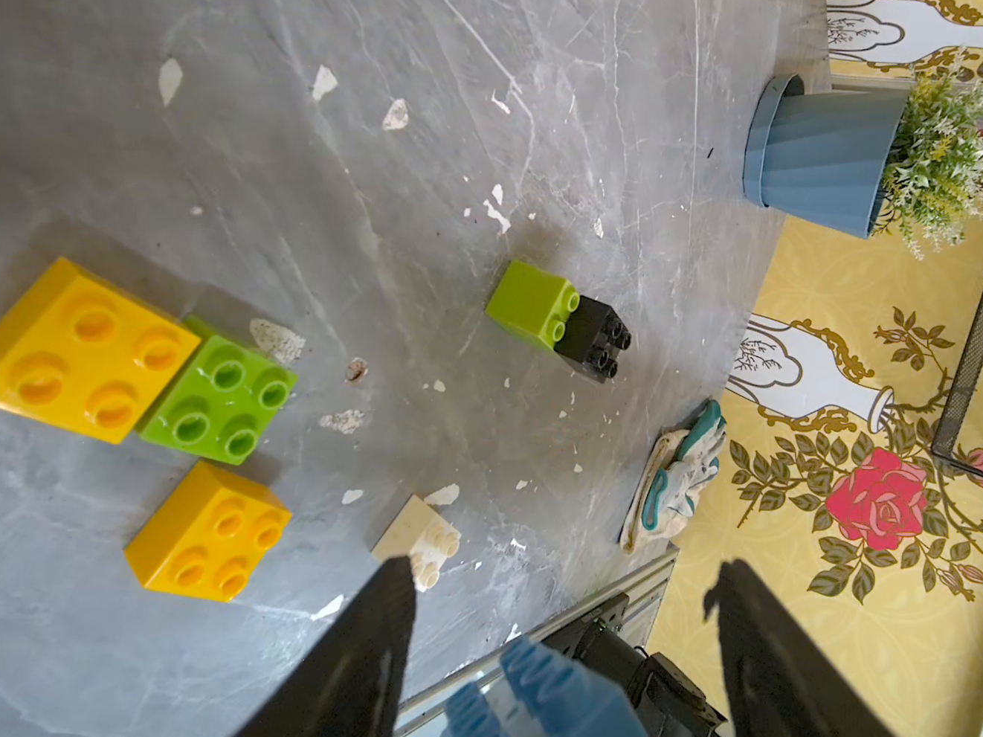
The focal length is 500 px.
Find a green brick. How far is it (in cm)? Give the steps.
Position in the image: (224, 398)
Opposite edges: (173, 380), (268, 423)
Apparent span = sqrt((268 - 173)^2 + (423 - 380)^2) = 104 px
Physical span: about 3.0 cm
Depth = focal length * physical span / apparent span = 500 * 3.0 / 104 = 14.4 cm
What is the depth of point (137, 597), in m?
0.164
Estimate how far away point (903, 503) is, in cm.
67.5
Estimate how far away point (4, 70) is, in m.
0.111
